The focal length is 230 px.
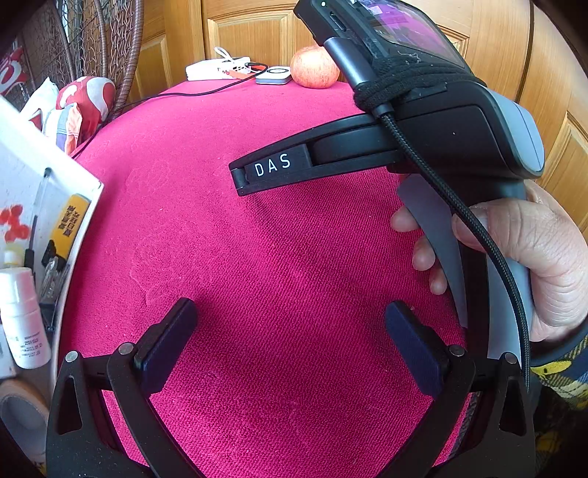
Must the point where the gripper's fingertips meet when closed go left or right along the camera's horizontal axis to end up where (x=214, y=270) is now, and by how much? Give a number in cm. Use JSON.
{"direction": "left", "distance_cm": 4.4}

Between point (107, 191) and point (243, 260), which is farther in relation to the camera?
point (107, 191)

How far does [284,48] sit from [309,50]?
0.135 meters

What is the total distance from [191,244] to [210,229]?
1.6cm

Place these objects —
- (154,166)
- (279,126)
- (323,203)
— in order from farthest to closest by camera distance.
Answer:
1. (279,126)
2. (154,166)
3. (323,203)

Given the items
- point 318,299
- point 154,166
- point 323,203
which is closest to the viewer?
point 318,299

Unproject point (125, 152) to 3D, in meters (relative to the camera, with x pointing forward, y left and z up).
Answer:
(0.215, 0.211, 0.113)

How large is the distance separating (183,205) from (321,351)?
0.137m

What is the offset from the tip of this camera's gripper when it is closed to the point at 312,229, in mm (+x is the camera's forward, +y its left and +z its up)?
(13, -14, 42)

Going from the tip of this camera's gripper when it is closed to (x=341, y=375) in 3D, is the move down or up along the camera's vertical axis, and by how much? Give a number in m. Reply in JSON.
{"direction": "down", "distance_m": 0.030}

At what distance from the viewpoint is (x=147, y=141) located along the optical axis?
22.6 cm

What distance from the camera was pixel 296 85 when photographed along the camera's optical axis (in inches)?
12.73

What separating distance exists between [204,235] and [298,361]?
3.74 inches

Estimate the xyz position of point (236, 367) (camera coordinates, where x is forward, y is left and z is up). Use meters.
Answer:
(0.094, 0.026, -0.061)

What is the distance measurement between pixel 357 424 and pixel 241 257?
4.38 inches

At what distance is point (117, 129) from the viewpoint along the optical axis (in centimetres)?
27.0

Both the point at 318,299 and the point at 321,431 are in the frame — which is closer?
the point at 321,431

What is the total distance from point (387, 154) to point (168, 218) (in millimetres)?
148

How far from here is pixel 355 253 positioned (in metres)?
0.133

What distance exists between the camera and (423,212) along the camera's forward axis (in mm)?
98

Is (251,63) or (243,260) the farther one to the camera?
(251,63)

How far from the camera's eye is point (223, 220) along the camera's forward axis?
0.147 meters

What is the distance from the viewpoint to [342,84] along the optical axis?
0.333 metres

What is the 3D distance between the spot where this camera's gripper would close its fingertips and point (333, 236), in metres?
0.047

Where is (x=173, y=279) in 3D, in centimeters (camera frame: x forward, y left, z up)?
(12.1, 7.0, -2.3)

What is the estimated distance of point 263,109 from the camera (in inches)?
10.23

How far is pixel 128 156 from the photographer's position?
20.8 cm
